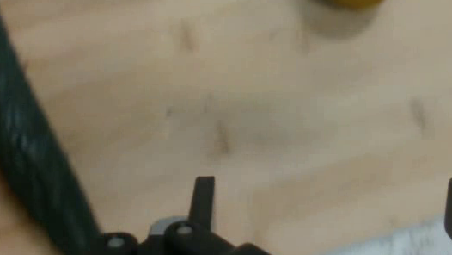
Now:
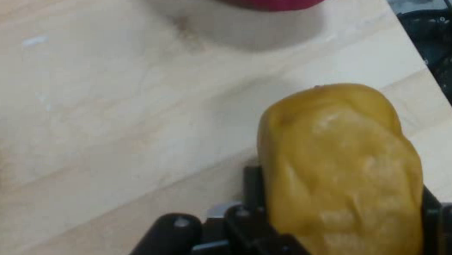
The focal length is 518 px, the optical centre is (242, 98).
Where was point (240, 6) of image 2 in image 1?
out of view
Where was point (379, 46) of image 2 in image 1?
out of view
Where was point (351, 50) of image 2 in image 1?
out of view
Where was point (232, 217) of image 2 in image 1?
on the gripper
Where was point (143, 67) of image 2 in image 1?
out of view
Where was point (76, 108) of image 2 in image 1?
out of view
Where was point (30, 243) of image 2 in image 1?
out of view
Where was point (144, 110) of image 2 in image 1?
out of view
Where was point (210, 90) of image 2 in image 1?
out of view
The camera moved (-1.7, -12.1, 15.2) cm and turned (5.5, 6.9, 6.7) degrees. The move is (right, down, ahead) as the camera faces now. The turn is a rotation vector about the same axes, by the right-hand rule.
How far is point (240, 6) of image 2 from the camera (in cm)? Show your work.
Match in image 1: out of view, so can't triangulate
Depth ~ 24.7 cm
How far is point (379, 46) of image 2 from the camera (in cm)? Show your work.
Match in image 1: out of view, so can't triangulate
Depth ~ 24.7 cm
